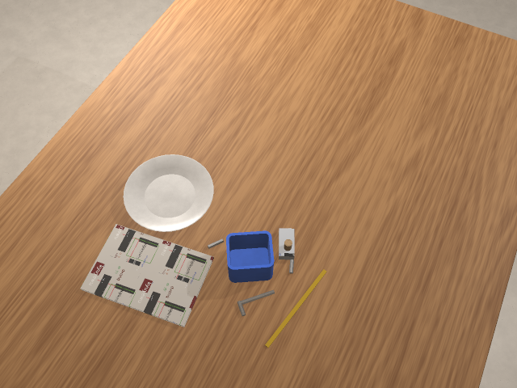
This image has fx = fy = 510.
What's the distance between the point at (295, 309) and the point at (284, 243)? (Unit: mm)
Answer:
Around 142 mm
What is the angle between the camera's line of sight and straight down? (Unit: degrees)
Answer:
Around 31 deg
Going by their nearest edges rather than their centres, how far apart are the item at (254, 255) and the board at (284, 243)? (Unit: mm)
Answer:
Around 16 mm
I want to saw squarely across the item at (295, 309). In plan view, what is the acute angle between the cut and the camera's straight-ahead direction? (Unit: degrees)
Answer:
Around 52 deg
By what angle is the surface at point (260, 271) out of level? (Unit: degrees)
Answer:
Around 88 deg
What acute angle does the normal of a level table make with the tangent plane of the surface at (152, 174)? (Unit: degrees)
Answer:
Around 67 deg
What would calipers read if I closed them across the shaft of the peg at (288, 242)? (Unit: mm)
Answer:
Around 17 mm
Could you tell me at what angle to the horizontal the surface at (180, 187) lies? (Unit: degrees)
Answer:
Around 0 deg
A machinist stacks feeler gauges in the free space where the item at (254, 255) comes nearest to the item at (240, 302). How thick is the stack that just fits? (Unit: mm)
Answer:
Around 25 mm
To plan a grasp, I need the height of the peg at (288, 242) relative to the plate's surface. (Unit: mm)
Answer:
Around 25 mm
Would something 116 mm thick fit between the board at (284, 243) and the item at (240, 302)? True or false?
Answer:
False
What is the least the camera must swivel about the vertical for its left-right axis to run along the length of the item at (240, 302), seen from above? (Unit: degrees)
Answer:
Around 20 deg
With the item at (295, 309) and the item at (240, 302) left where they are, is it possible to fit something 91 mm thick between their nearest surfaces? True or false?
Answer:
False
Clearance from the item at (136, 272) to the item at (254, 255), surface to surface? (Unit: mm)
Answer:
Around 30 mm
